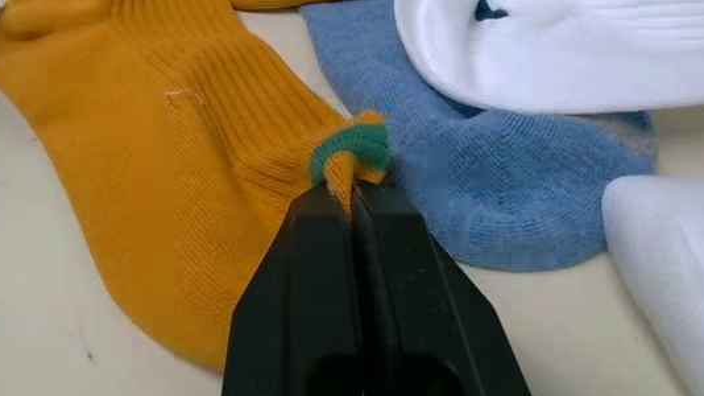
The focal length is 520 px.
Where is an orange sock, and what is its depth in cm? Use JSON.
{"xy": [182, 136], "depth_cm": 13.5}
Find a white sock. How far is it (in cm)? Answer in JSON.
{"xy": [662, 219], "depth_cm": 10.6}
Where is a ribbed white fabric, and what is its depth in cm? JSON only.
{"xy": [612, 27], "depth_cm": 14.5}
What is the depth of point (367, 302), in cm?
6.9
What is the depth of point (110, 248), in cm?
12.4
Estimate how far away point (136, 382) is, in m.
0.104
